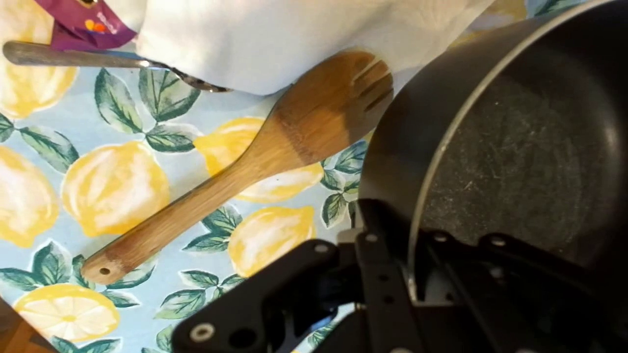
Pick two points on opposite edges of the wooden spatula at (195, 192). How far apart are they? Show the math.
Physical size ≈ 26.6 cm
Edge pixels: (84, 264), (388, 70)
Apparent size = √((388 − 84)² + (264 − 70)²) = 361 px
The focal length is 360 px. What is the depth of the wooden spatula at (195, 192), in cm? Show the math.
Distance from the camera = focal length × physical size / apparent size = 360 × 26.6 / 361 = 26.5 cm
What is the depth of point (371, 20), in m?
0.204
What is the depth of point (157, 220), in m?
0.266
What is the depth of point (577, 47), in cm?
16.8
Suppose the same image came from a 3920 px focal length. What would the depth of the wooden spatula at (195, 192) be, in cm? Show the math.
Distance from the camera = focal length × physical size / apparent size = 3920 × 26.6 / 361 = 288.8 cm
